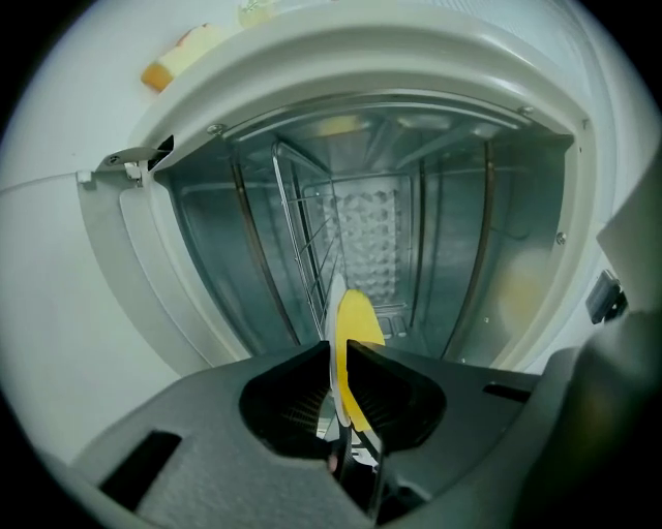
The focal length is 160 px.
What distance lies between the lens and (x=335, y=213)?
0.855 ft

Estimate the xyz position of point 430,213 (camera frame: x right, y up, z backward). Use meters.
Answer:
(0.134, 0.074, -0.194)

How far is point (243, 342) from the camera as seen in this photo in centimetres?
11.6

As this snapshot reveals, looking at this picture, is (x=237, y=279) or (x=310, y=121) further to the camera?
(x=237, y=279)

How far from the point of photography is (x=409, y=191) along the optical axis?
0.221m

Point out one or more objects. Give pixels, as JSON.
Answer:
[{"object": "plate", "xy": [335, 310]}, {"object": "wire rack", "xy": [306, 249]}]

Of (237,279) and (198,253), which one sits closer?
(198,253)

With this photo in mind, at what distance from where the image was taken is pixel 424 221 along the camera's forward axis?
21.2 centimetres

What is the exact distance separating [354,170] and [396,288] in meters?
0.240

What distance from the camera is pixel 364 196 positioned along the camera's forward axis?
0.241 metres

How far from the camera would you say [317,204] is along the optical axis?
0.251m

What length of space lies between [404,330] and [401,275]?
0.115 metres

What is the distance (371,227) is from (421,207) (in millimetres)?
89

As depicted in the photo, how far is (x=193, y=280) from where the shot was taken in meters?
0.079

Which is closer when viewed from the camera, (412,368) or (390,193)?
(412,368)

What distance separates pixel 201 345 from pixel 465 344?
24.1 cm

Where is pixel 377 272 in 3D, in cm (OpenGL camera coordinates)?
(8.3, -1.3, -30.5)

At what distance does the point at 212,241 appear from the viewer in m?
0.091
